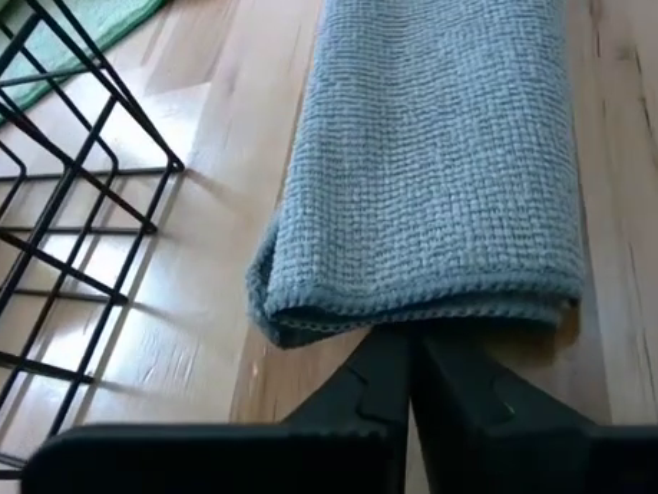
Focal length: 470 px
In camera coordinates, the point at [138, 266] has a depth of 14.2 cm.
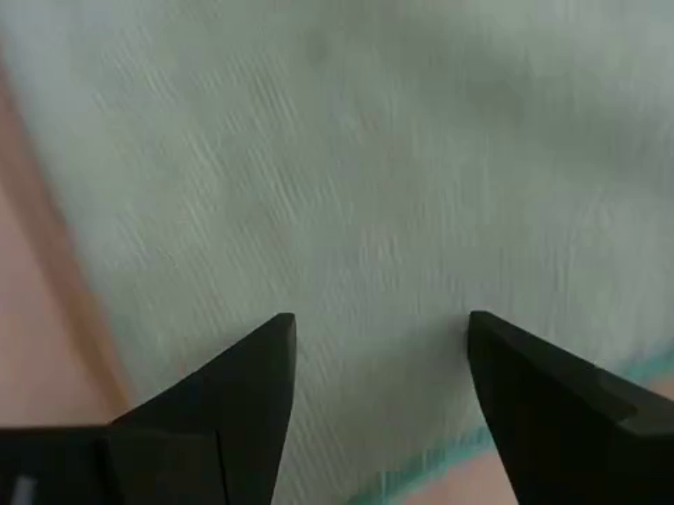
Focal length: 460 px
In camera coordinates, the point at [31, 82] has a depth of 14.1 cm.
